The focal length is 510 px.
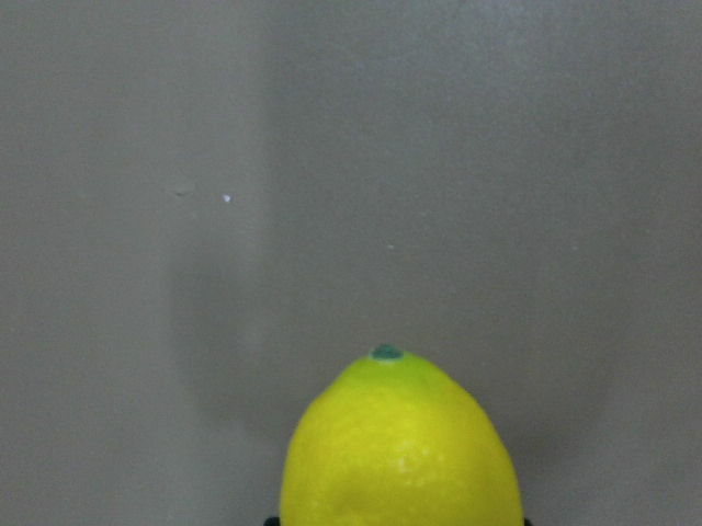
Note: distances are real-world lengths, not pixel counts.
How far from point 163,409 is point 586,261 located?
14.7 cm

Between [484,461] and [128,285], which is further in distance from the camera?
[128,285]

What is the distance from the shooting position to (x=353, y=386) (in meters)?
0.136

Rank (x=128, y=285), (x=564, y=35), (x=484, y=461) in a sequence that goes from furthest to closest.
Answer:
(x=128, y=285)
(x=564, y=35)
(x=484, y=461)

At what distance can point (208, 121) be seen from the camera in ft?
0.533

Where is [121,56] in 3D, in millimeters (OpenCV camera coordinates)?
(-74, -66, 163)

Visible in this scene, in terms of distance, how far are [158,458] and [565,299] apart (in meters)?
0.147

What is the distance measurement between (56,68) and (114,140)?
0.031 meters

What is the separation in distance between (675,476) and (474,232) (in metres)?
0.099

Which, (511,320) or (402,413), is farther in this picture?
(511,320)

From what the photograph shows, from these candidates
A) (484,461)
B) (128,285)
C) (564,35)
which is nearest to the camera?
(484,461)

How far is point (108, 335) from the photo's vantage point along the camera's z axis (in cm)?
17.5

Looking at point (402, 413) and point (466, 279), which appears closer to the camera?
point (402, 413)

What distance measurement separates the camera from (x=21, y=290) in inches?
6.97

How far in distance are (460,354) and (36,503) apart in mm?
164

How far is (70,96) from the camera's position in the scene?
6.56 inches

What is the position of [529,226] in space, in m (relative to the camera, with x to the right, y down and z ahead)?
(0.054, -0.011, 0.155)

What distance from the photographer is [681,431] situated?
0.156 m

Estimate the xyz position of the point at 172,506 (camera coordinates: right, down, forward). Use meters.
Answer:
(-0.064, 0.087, 0.179)

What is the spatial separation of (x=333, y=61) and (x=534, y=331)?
10.4cm

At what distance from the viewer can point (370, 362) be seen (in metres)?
0.144

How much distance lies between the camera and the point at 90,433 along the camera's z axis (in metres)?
0.180

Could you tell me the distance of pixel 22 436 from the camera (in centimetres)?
18.3
